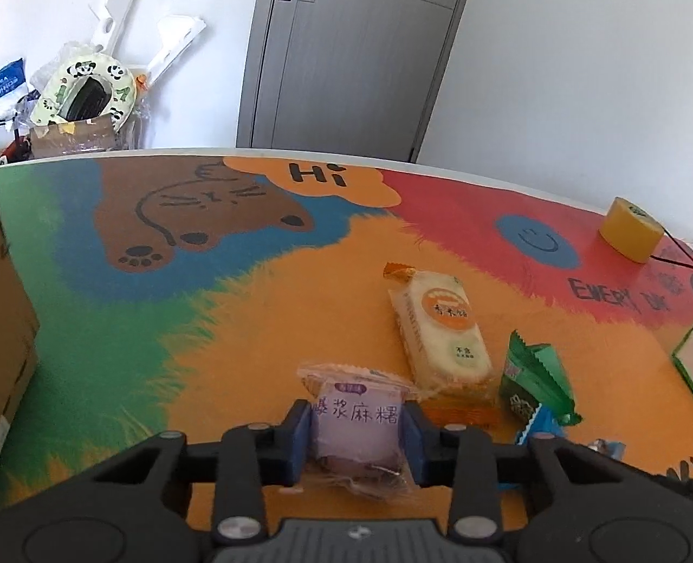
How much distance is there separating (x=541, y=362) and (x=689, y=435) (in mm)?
172

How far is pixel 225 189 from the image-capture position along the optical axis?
30.7 centimetres

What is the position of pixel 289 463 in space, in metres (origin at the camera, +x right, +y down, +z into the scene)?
(-0.015, 0.047, 0.096)

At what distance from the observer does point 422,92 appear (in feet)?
5.580

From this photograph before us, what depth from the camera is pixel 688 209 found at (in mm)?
601

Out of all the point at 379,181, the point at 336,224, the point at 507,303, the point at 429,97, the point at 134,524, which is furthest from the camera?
the point at 429,97

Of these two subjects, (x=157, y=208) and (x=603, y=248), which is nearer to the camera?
(x=157, y=208)

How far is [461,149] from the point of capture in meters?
1.506

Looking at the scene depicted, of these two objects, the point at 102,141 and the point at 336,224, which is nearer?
the point at 336,224

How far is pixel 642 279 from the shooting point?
14.11 inches

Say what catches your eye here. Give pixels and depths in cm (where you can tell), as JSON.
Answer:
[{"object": "green snack packet", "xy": [536, 386], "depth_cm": 16.5}, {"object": "purple mochi packet", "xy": [356, 417], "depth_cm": 13.5}, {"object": "blue packet", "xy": [541, 426]}, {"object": "yellow tape roll", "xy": [630, 227], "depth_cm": 38.4}, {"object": "orange-and-cream cracker packet", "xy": [441, 339], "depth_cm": 18.6}]

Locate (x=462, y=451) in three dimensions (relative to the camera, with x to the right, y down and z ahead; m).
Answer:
(0.028, 0.040, 0.087)

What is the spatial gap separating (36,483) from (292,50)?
5.626 feet

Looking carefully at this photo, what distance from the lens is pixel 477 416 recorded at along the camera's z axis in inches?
6.78

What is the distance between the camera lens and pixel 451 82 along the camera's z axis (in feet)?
5.114

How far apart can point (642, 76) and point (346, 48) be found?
119.1cm

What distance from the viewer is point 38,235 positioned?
0.730ft

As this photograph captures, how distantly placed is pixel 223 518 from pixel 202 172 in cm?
31.6
